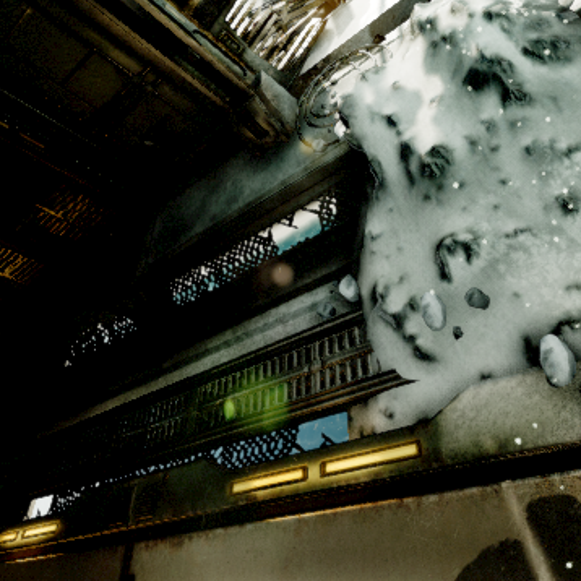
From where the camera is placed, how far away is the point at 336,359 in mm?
3370

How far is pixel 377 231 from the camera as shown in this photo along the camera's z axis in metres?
3.22

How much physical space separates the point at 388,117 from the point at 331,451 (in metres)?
1.98

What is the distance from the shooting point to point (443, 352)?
2.81m

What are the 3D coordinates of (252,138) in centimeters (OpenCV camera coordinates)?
(-31, -123, 403)

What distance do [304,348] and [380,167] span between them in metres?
1.31

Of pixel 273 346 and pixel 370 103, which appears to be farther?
pixel 273 346

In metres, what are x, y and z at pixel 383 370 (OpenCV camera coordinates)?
(0.54, 0.43, 3.08)

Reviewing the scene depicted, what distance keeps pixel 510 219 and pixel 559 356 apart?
2.33 ft

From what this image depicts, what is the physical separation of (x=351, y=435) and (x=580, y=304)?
1.45 metres

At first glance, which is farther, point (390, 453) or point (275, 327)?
point (275, 327)

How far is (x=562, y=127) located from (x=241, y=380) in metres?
2.71

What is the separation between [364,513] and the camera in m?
2.89

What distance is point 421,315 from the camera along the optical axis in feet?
9.56

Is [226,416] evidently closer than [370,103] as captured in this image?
No

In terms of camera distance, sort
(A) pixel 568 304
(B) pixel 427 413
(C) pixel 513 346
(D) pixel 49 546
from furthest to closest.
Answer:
1. (D) pixel 49 546
2. (B) pixel 427 413
3. (C) pixel 513 346
4. (A) pixel 568 304

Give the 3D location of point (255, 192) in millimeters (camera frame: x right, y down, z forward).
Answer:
(-272, -787, 4002)

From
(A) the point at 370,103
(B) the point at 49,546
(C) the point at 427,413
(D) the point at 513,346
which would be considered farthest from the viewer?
(B) the point at 49,546

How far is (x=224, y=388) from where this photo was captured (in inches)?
161

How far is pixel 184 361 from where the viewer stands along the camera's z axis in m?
4.60

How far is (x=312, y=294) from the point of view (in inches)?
149

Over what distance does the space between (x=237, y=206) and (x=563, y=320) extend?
2.52 metres

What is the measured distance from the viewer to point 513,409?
248 cm
